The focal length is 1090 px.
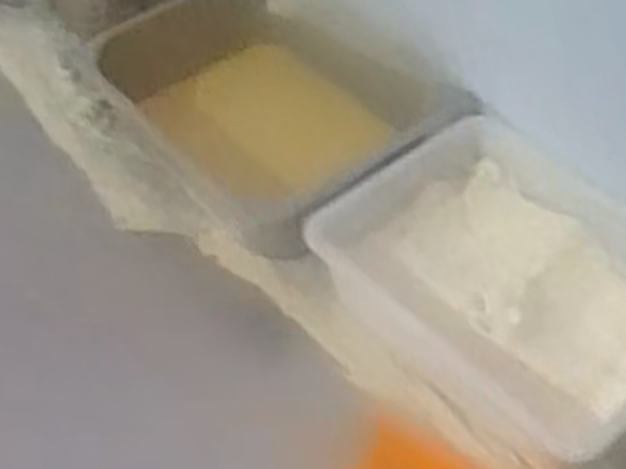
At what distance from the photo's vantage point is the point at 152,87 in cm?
113.4

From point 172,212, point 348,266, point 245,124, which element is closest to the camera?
point 348,266

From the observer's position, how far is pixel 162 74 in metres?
1.12

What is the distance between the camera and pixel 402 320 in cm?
94.8

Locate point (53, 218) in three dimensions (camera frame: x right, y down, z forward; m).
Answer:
(-0.263, -0.016, 1.119)

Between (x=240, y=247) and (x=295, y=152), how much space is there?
22.3cm

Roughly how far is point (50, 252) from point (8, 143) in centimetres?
16.5

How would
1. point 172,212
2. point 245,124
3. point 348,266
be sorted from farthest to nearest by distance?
point 245,124
point 172,212
point 348,266

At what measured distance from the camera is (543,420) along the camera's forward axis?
885 mm

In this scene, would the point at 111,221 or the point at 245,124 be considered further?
the point at 245,124

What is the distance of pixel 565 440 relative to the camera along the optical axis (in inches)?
33.93

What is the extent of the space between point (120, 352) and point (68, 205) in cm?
17.3

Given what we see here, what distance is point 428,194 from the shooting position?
990mm

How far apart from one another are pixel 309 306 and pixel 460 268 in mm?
140

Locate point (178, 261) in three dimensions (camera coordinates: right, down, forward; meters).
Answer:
(-0.129, 0.026, 1.051)

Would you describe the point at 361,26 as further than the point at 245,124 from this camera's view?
No

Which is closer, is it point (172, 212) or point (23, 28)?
point (172, 212)

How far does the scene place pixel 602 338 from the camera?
3.038 ft

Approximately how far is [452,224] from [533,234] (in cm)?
7.7

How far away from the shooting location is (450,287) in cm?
96.0

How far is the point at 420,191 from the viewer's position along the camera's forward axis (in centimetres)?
99.1

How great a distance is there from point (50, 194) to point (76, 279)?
10.3 cm

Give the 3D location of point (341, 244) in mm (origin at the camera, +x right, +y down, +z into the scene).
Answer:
(26, 9, 964)
